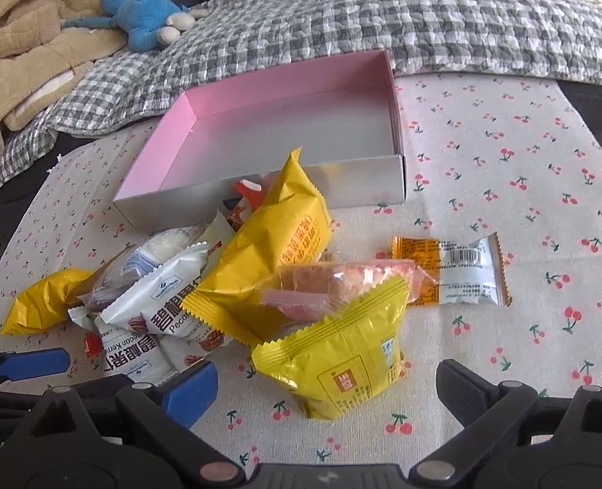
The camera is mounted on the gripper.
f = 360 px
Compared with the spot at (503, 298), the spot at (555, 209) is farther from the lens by 34 millimetres.
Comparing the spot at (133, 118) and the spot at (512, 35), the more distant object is the spot at (133, 118).
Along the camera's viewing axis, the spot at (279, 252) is 190 millimetres out.
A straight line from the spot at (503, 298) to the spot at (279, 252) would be 134 millimetres long.
